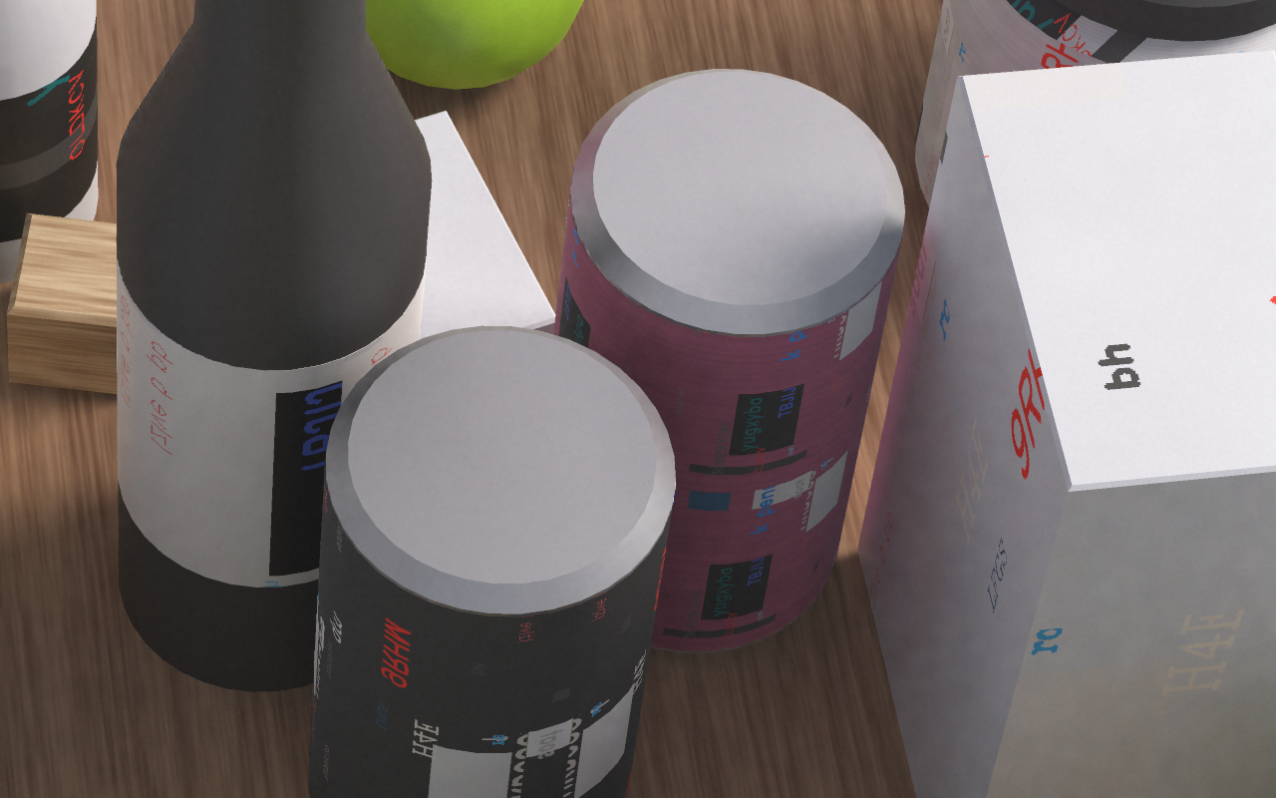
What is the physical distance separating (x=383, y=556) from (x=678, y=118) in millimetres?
119

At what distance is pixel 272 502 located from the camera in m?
0.985

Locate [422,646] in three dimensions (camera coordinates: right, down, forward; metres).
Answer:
(-0.040, 0.046, 0.932)

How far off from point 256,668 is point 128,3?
7.45 inches

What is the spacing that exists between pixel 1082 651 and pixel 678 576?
0.119 metres

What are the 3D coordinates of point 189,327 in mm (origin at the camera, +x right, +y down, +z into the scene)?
(-85, -14, 944)

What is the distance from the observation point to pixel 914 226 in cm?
112.8

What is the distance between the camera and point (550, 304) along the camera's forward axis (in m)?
1.107

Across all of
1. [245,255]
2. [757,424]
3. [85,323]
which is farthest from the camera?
[85,323]

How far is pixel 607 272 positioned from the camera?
96.5 cm

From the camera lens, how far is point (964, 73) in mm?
1081

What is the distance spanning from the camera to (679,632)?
1.045m

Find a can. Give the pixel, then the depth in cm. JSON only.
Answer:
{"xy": [487, 573], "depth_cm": 91.8}

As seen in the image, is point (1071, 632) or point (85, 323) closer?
point (1071, 632)

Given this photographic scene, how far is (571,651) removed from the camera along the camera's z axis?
0.934 metres

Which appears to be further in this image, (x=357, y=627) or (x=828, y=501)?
(x=828, y=501)

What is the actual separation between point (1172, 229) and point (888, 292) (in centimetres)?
7.8

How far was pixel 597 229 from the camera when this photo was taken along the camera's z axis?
96.8 cm
